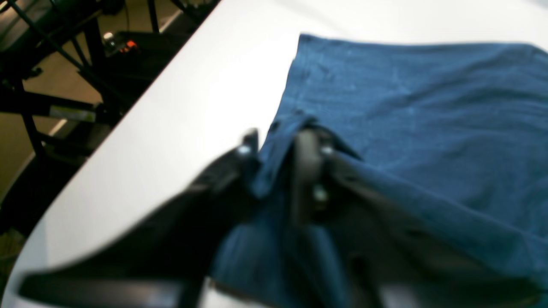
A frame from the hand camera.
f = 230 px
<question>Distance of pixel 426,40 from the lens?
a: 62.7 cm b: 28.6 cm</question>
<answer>b: 28.6 cm</answer>
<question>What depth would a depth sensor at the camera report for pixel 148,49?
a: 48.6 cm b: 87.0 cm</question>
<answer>b: 87.0 cm</answer>
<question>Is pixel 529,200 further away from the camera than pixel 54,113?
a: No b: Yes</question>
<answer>a: No</answer>
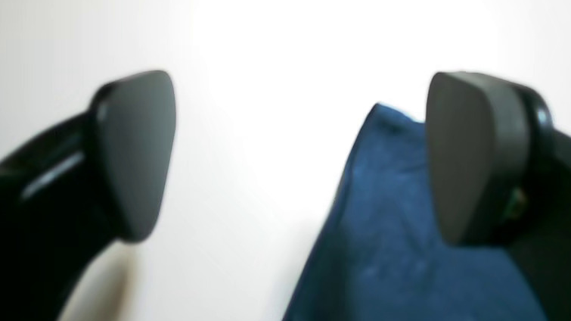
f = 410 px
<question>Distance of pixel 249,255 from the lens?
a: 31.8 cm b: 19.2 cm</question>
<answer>b: 19.2 cm</answer>
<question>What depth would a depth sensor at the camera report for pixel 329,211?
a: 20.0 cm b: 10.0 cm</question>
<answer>a: 20.0 cm</answer>
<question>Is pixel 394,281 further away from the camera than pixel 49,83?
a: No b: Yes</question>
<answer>a: No</answer>
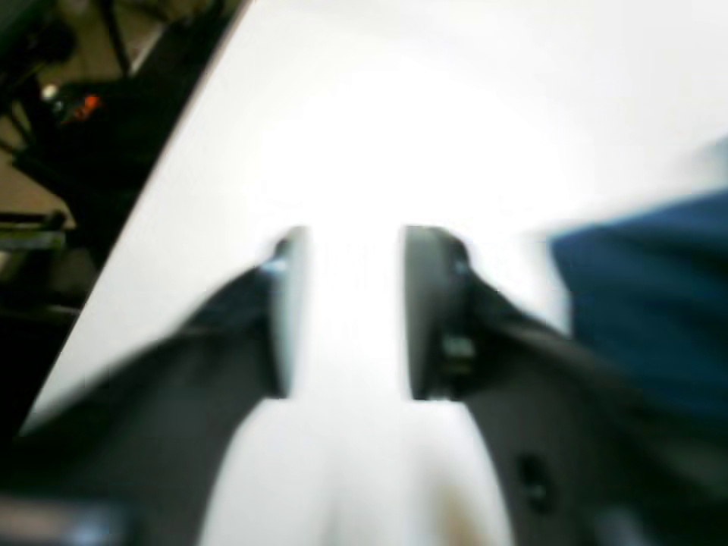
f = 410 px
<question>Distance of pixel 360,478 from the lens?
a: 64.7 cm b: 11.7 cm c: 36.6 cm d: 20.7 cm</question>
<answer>d: 20.7 cm</answer>
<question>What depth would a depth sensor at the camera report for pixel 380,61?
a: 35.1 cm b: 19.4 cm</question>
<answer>a: 35.1 cm</answer>
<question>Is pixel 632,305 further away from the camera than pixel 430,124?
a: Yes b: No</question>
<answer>b: No</answer>
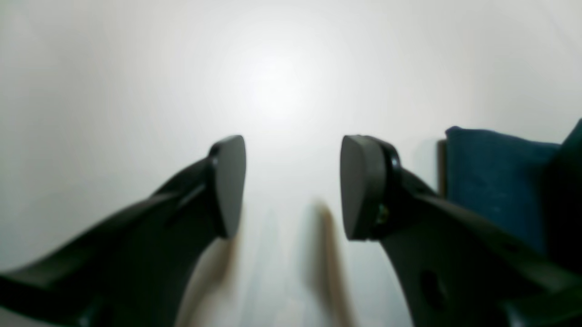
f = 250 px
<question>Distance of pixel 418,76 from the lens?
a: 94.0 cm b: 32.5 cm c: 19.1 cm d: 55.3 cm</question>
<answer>c: 19.1 cm</answer>
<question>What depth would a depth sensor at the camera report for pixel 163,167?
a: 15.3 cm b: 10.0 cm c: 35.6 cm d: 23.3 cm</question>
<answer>a: 15.3 cm</answer>
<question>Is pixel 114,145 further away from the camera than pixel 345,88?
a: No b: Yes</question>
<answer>a: No</answer>
